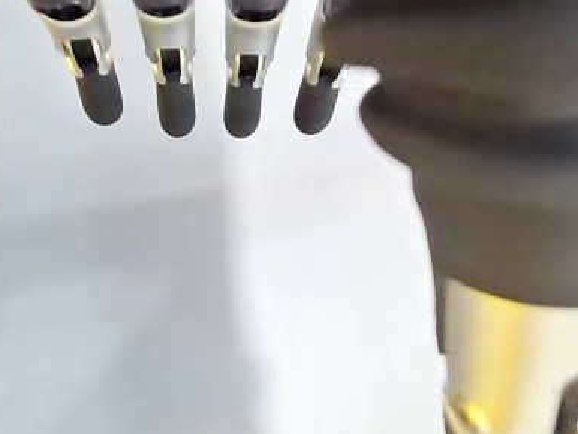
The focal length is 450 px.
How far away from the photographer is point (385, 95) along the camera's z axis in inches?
3.05

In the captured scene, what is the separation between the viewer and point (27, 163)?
54.9cm

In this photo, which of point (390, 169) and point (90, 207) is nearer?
point (90, 207)

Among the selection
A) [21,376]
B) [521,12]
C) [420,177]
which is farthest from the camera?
[21,376]

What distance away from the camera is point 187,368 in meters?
0.542

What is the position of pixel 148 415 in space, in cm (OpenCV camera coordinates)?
(-16.8, 23.8, 51.3)

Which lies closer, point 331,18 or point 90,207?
point 331,18

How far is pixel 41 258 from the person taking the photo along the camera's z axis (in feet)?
1.716

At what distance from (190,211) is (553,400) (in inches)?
21.02

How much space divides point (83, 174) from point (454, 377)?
56.2cm

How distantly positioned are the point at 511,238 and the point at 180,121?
166mm

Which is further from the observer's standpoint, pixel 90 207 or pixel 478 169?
pixel 90 207

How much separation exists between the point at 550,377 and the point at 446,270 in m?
0.026

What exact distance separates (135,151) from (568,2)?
0.591m

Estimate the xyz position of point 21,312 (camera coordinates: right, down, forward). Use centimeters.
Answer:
(-32.0, 11.4, 50.0)

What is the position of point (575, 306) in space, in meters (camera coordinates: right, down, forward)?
(0.043, 0.014, 0.075)

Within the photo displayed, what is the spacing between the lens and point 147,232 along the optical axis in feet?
1.868

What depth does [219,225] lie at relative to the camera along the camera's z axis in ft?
1.961

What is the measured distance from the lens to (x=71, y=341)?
20.06 inches

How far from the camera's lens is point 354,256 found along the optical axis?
25.11 inches

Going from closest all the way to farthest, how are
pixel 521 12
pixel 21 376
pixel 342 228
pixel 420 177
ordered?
pixel 521 12 < pixel 420 177 < pixel 21 376 < pixel 342 228

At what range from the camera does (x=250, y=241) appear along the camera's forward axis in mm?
604

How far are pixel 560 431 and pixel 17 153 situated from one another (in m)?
0.620
